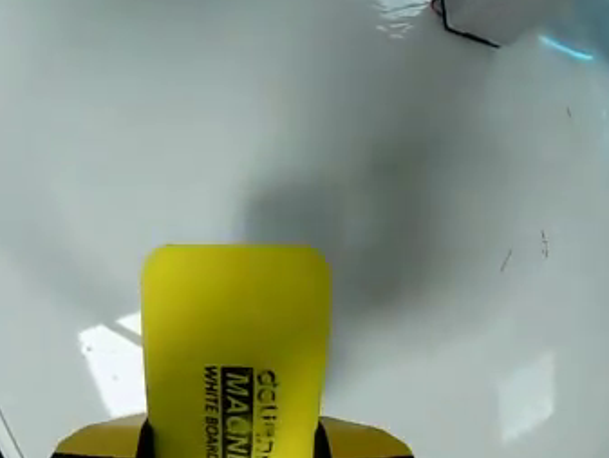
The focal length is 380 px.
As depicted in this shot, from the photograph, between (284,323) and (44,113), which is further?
(44,113)

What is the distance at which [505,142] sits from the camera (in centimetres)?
21.4

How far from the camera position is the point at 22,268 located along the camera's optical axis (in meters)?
0.169

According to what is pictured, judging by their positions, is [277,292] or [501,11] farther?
[501,11]

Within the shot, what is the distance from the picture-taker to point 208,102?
0.188 metres

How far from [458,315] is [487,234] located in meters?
0.050

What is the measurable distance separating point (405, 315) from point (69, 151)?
20.5cm

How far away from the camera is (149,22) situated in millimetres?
184

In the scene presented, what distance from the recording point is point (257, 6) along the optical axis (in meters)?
0.194

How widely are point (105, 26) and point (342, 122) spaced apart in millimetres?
149

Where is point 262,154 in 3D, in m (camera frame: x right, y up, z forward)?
(-0.020, 0.038, 0.191)

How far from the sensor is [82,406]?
171 millimetres

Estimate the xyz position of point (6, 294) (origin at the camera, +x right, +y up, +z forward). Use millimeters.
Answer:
(-169, -35, 166)

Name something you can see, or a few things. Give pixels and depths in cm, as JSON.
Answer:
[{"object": "whiteboard", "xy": [187, 85], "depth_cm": 18.7}, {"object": "eraser", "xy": [235, 391], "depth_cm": 8.7}]

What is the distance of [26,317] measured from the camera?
0.168 meters

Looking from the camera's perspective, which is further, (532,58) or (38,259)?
(532,58)

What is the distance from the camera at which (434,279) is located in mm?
203

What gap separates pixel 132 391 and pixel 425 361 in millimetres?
164
